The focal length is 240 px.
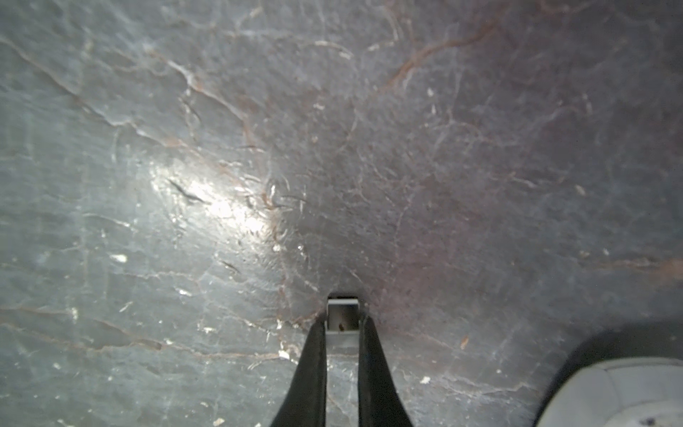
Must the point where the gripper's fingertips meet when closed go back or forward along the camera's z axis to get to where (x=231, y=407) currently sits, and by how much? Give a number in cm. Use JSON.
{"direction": "forward", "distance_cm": 1.8}

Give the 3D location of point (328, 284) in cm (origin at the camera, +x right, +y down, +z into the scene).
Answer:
(-0.3, 2.7, 9.1)

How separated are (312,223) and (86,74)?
2.98 inches

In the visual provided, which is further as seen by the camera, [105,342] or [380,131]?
[105,342]

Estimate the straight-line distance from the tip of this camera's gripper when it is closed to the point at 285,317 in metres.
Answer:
0.023

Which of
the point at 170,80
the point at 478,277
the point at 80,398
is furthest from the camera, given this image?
the point at 80,398

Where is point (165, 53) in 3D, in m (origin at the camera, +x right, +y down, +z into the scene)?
(-0.047, -0.039, 0.066)

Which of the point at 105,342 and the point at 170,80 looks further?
the point at 105,342

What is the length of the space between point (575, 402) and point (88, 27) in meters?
0.204

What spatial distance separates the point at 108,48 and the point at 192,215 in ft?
0.158

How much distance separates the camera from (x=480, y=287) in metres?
0.092

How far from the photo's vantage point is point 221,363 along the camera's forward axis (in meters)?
0.104

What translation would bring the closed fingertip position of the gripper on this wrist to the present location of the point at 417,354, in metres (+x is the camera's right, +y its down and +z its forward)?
(0.034, 0.008, 0.007)

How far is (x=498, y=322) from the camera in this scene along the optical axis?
0.097 m

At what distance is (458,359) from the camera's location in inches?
4.08

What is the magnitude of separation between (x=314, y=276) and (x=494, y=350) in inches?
3.30

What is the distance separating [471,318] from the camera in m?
0.096

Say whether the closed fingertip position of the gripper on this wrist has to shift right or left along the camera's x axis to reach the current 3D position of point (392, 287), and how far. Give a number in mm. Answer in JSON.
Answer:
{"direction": "right", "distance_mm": 21}

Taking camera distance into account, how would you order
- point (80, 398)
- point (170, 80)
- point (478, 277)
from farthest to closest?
point (80, 398) → point (478, 277) → point (170, 80)

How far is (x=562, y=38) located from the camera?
0.065 metres

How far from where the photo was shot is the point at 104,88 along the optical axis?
0.068 metres

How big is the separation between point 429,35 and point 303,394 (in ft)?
0.311

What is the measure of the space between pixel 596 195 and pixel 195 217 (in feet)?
0.445

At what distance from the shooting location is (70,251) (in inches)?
3.37

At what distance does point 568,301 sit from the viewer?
0.309 feet

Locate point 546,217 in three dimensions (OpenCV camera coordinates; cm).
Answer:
(7.3, 0.4, 8.2)
